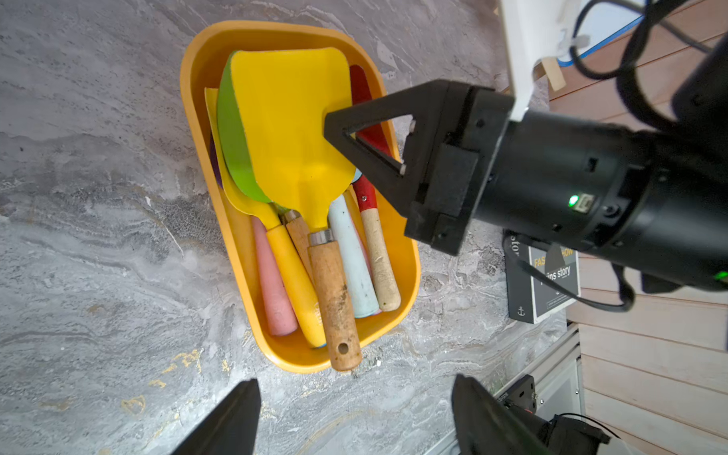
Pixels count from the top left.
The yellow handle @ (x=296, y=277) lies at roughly 21.3 centimeters from the camera.
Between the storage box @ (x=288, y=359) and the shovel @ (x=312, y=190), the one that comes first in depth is the shovel.
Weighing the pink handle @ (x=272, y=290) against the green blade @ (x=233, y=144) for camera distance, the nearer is the green blade.
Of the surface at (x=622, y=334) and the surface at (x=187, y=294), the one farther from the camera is the surface at (x=622, y=334).
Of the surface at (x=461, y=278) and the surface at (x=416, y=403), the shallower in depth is the surface at (x=416, y=403).
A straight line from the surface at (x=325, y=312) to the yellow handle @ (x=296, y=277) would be 6.1 centimeters long.
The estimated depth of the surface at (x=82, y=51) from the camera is 18.5 centimeters.
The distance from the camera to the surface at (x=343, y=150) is 15.6 centimeters.
